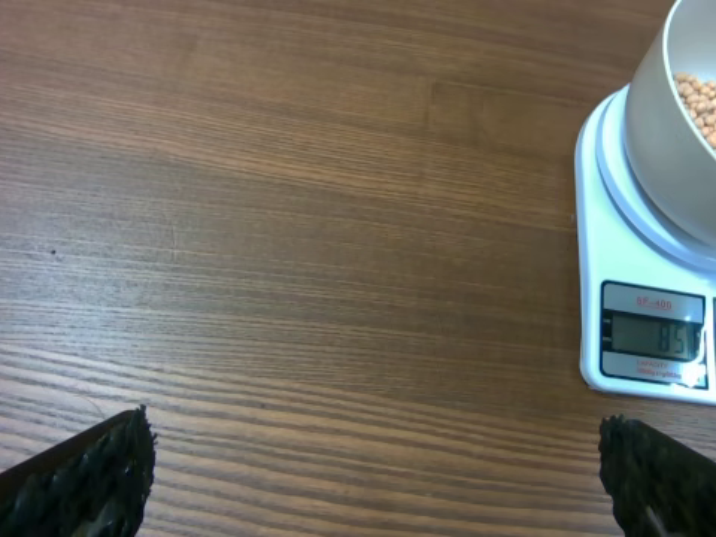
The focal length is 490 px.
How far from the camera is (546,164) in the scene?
0.323 m

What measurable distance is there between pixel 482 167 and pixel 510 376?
137mm

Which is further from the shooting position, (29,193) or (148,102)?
(148,102)

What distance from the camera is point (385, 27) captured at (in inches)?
13.91

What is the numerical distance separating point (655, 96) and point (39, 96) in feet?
1.143

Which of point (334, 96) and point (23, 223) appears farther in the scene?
point (334, 96)

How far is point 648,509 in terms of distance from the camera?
0.265 ft

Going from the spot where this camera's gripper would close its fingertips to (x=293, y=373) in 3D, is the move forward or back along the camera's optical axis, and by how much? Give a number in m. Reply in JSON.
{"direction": "forward", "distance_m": 0.163}

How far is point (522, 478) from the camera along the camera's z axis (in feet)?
0.818

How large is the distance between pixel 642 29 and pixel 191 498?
0.465m

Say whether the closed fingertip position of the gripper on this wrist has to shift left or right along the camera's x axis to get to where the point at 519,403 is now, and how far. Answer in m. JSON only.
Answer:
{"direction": "right", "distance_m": 0.085}

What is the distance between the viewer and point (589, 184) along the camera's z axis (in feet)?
0.972

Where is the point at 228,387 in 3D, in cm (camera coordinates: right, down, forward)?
(-6.6, 6.1, 25.3)

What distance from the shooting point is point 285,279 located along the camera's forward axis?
0.906 ft

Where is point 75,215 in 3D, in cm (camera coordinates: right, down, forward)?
(-15.6, -2.9, 27.8)

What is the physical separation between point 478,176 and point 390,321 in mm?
116

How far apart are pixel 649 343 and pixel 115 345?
290 mm

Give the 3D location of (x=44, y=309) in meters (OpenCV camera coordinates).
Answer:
(-0.161, 0.021, 0.258)

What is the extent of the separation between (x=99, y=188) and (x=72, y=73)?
0.281 feet

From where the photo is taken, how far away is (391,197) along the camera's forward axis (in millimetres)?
302

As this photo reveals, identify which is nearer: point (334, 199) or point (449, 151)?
point (334, 199)

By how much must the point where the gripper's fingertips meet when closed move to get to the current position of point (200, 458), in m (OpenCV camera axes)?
(-0.082, 0.059, 0.144)

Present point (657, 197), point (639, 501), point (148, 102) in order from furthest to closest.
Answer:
point (148, 102)
point (657, 197)
point (639, 501)

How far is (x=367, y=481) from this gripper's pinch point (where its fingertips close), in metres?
0.165

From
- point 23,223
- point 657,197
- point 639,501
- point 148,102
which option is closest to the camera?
point 639,501

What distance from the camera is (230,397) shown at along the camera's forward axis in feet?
0.823

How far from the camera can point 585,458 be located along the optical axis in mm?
255
